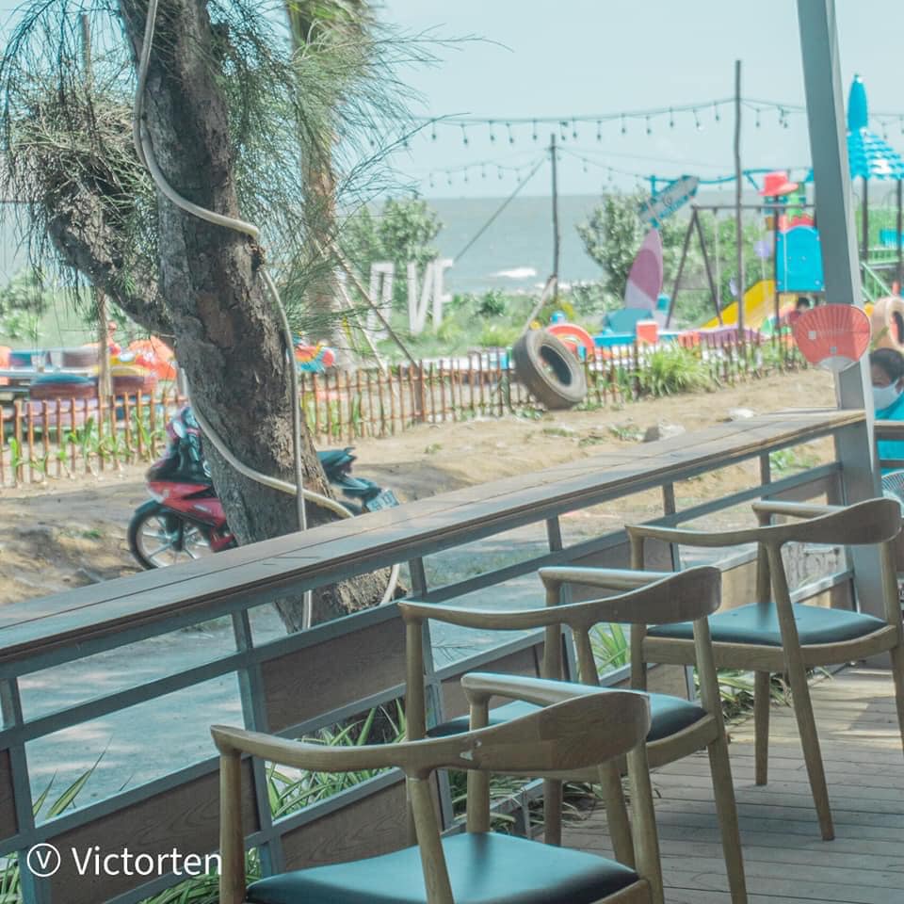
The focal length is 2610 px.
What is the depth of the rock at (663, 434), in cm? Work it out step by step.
Edge pixels: (642, 438), (685, 428)
Physical span ≈ 37.3 cm
Apparent span = sqrt((685 - 642)^2 + (438 - 428)^2) = 44 px
Distance from the camera = focal length * physical span / apparent span = 2610 * 37.3 / 44 = 2212.6 cm
